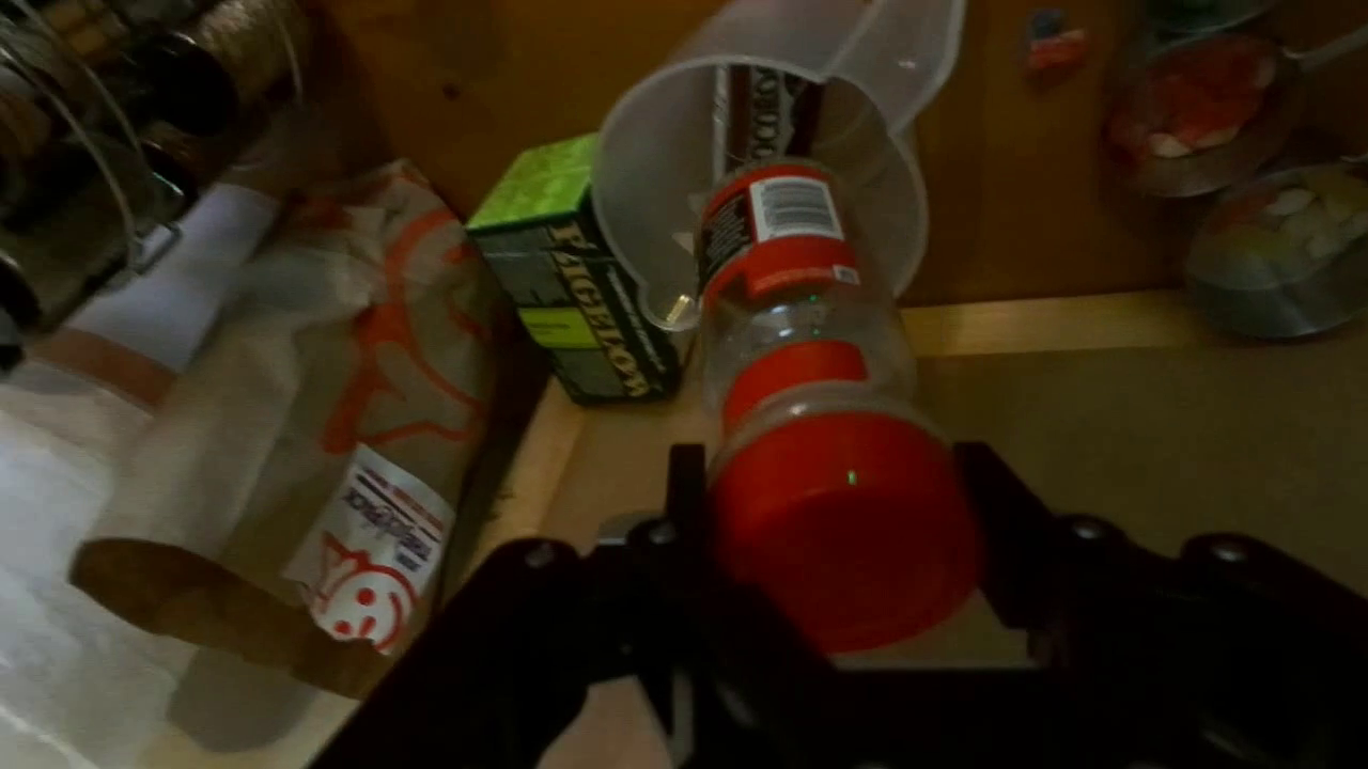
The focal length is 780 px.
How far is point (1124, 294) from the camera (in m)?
0.420
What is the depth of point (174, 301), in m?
0.465
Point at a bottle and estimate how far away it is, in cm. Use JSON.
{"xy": [842, 521], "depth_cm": 13.6}
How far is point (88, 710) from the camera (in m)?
0.372
